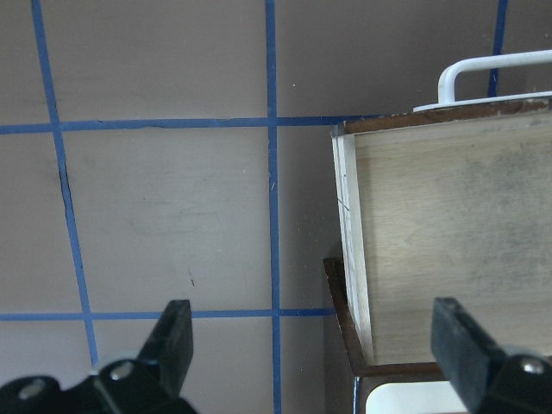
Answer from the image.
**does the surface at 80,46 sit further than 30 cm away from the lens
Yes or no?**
Yes.

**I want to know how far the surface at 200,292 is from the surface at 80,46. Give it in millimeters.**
308 mm.

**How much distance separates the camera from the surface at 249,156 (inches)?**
17.9 in.

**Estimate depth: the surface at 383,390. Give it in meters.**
0.283 m.

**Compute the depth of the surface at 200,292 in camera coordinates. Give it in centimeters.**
50.1 cm.

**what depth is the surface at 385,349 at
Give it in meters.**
0.371 m.

